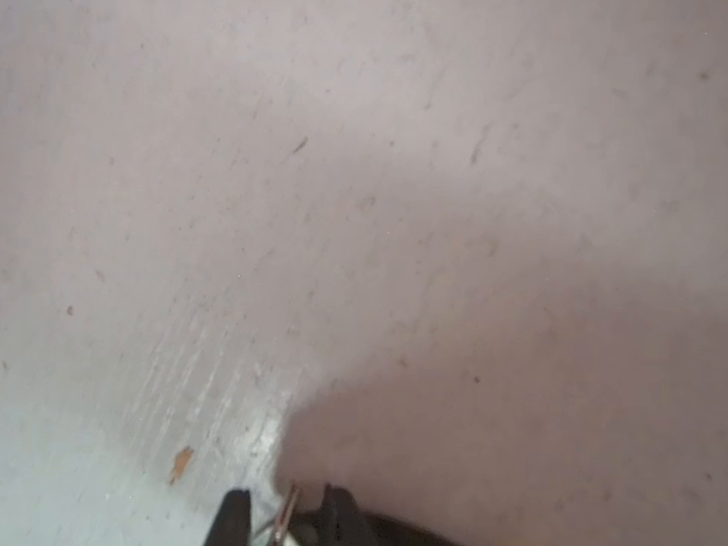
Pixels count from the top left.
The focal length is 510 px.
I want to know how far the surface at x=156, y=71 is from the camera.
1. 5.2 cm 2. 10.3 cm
2
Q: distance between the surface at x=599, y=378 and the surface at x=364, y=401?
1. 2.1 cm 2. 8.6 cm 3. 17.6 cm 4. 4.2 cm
4
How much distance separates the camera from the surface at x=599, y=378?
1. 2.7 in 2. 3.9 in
2
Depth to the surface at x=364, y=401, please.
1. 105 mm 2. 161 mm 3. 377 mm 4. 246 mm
1
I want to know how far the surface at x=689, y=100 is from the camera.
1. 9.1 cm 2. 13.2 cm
1
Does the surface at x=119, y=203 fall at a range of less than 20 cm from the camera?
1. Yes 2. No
1
